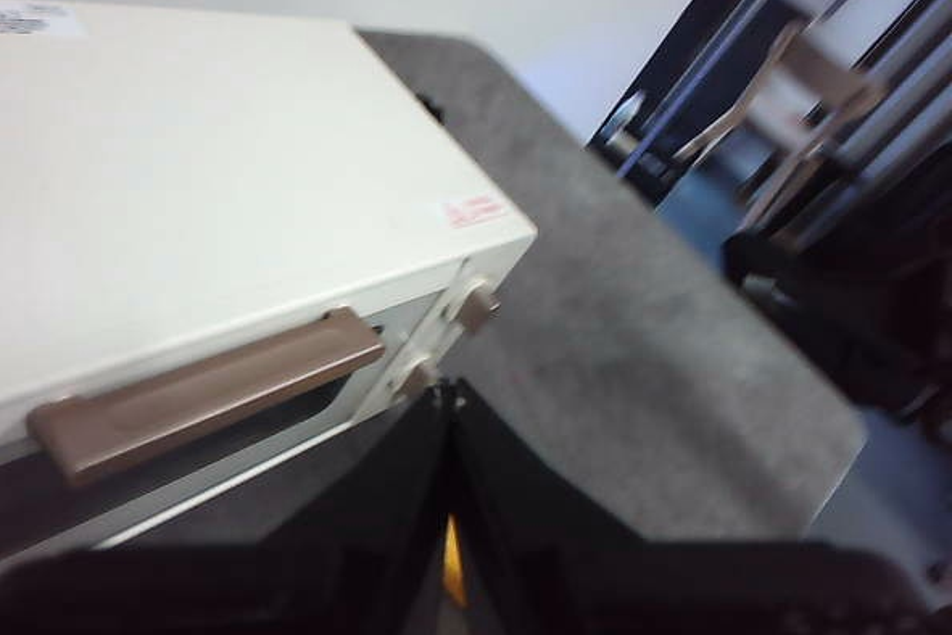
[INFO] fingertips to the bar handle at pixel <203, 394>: 0.163 meters
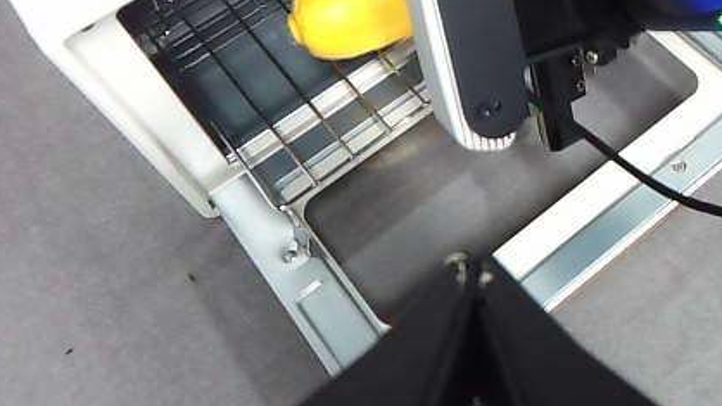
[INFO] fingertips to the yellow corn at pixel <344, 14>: 0.244 meters
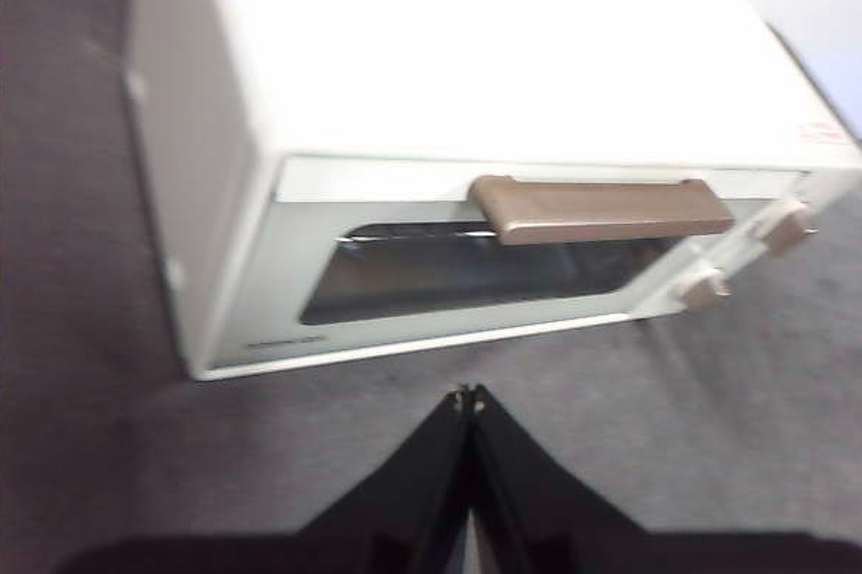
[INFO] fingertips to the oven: 0.142 meters
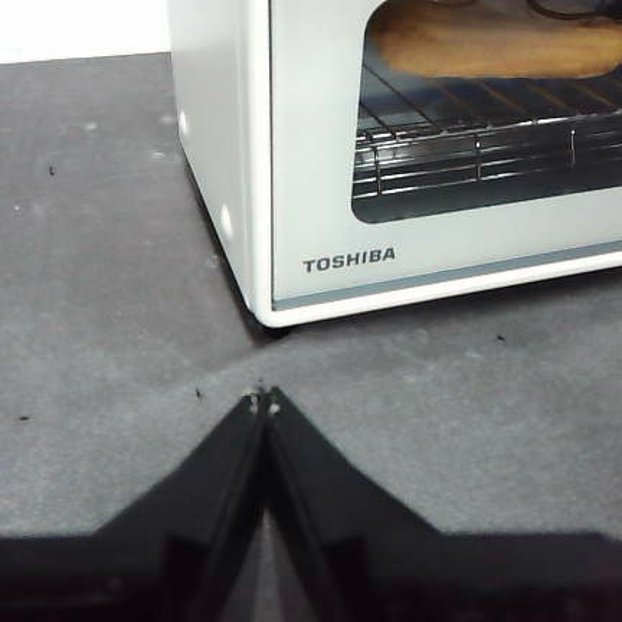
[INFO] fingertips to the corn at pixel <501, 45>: 0.289 meters
